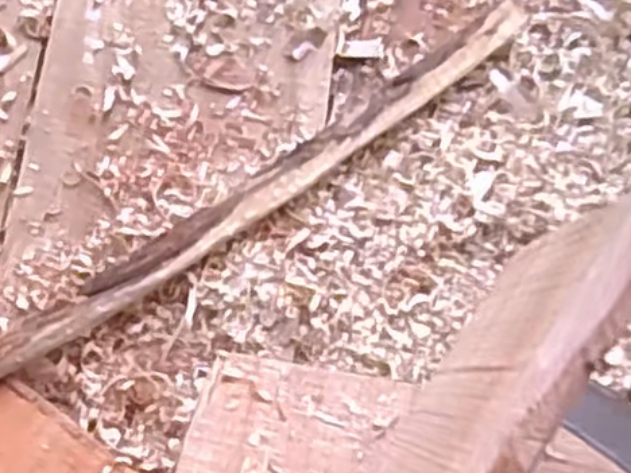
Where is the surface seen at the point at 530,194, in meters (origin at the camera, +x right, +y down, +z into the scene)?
(0.126, -0.025, 0.559)

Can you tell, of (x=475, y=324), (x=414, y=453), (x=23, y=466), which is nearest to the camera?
(x=414, y=453)

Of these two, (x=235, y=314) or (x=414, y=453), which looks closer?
(x=414, y=453)

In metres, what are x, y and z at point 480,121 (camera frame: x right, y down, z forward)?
(0.099, -0.070, 0.571)

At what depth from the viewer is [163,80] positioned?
1.837 feet

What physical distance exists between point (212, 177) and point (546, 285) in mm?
201

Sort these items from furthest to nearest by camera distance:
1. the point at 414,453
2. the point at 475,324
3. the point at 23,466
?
the point at 475,324 → the point at 23,466 → the point at 414,453

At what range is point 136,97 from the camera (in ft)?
1.817

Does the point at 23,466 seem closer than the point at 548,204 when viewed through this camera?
Yes

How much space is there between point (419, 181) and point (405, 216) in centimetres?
2.4

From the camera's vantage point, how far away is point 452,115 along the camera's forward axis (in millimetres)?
571

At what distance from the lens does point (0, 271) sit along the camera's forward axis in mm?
522

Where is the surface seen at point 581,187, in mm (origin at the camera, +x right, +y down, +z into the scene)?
(156, -29, 562)

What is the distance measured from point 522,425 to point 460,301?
0.347 m

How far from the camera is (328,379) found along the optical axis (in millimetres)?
372

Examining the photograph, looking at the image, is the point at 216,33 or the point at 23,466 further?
the point at 216,33

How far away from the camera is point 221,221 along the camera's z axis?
51.9cm

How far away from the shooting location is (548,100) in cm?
57.6

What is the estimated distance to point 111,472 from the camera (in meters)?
0.487

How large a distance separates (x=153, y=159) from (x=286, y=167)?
8.0cm

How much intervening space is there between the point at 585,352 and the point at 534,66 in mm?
417

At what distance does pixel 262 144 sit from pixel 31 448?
0.217 m

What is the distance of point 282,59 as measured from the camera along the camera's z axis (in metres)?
0.571
